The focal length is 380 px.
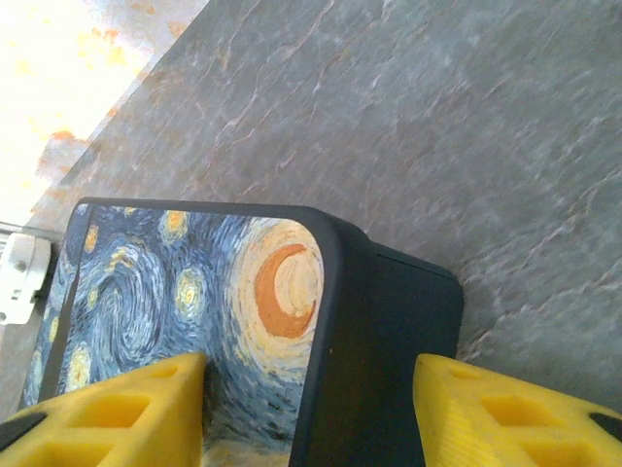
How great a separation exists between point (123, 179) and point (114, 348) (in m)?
0.27

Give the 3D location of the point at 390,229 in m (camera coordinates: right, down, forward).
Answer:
(0.031, 0.000, 0.155)

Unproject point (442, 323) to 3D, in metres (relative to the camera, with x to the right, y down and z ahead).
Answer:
(0.039, 0.028, 0.116)

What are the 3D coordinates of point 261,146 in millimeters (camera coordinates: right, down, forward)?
(-31, -49, 224)

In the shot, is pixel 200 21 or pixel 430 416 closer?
pixel 430 416

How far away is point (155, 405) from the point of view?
0.07 meters

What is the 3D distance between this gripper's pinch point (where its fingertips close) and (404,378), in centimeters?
2.2

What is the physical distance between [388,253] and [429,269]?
0.081 ft

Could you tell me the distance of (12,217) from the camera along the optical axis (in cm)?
61.3

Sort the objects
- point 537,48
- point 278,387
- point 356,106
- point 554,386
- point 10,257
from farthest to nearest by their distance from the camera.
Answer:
point 10,257
point 356,106
point 537,48
point 554,386
point 278,387

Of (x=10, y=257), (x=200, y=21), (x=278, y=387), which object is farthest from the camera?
(x=10, y=257)

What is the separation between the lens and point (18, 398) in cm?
41.7

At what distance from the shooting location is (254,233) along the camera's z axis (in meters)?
0.09

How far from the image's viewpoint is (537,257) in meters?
0.12

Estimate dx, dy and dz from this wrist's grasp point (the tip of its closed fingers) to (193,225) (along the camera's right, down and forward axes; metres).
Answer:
(-0.035, -0.037, 0.016)

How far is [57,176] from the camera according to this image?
53.9 cm

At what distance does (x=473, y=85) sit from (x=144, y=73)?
36.9cm

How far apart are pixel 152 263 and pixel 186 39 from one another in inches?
11.36

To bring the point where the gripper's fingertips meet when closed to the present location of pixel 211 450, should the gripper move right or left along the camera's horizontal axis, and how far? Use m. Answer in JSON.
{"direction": "left", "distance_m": 0.023}

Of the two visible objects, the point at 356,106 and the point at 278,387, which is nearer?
the point at 278,387

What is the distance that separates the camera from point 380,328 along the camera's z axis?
0.282 feet

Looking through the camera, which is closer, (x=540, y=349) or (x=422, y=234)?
(x=540, y=349)

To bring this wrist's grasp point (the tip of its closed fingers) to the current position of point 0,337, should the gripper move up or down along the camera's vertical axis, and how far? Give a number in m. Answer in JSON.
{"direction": "down", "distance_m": 0.117}

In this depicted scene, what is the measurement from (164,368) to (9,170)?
0.59 m

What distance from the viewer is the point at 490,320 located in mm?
122

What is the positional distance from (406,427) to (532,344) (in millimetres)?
48

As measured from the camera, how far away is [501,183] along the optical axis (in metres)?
0.13
